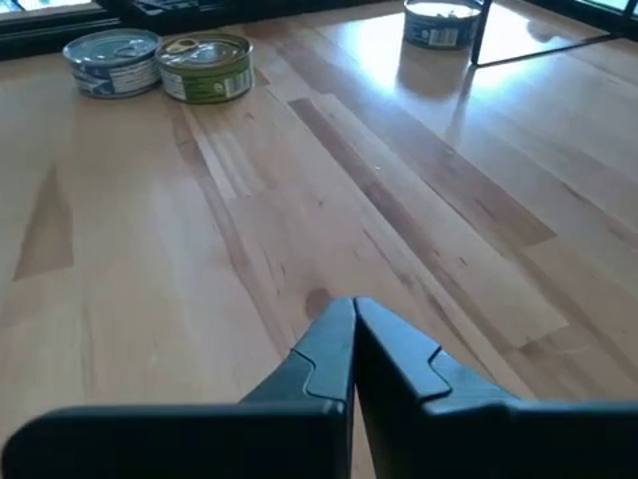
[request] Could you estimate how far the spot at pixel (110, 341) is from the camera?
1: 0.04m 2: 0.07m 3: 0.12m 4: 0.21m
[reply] 4
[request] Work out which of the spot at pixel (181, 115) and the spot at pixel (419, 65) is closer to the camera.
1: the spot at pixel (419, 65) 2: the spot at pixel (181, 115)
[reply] 2
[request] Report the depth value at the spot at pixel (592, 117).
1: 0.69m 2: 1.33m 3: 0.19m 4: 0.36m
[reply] 4
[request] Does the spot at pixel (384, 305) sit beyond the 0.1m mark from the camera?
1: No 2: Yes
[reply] 2
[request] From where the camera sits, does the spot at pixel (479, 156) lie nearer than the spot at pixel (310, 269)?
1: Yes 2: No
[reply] 2
